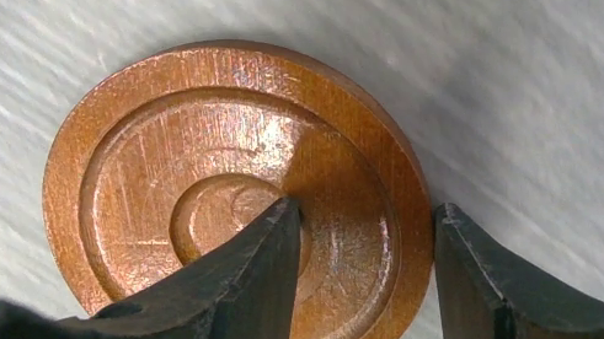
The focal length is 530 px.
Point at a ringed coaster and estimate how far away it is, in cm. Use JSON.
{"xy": [228, 125], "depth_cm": 13.9}
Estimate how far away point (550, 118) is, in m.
0.139
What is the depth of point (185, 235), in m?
0.152
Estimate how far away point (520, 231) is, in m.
0.152
